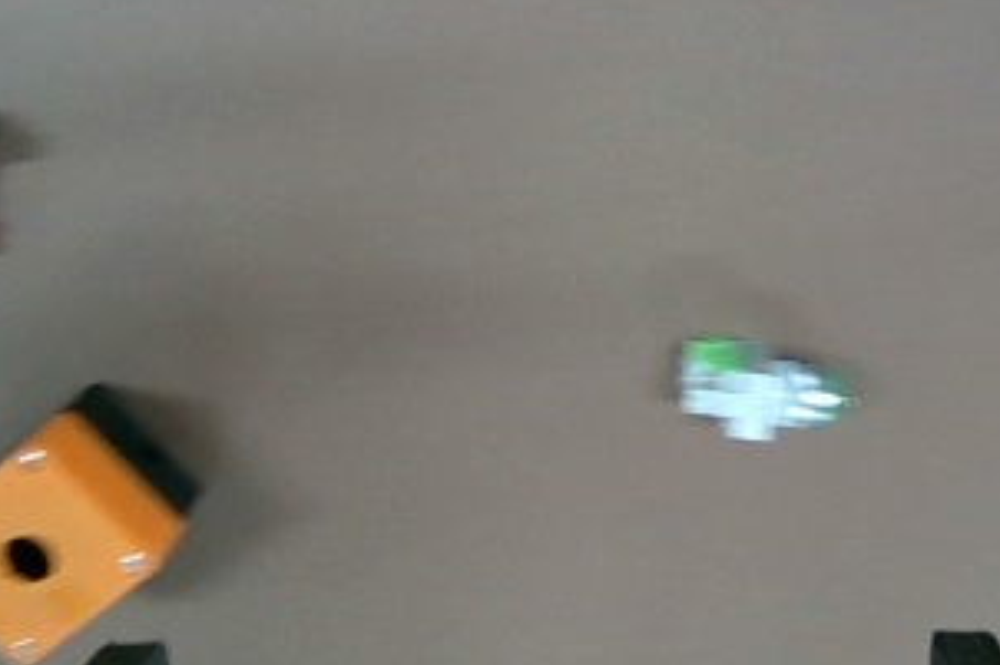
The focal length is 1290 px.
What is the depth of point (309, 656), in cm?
60.3
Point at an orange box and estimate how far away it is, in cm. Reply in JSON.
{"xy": [74, 524], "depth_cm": 50.8}
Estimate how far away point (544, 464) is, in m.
0.58
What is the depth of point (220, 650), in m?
0.60
